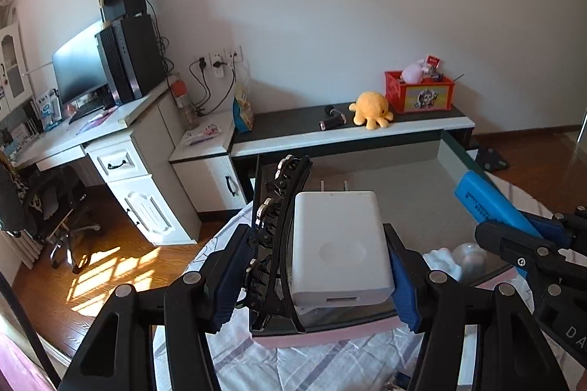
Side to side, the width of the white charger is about 3.8 centimetres.
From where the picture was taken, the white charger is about 9.0 centimetres away.
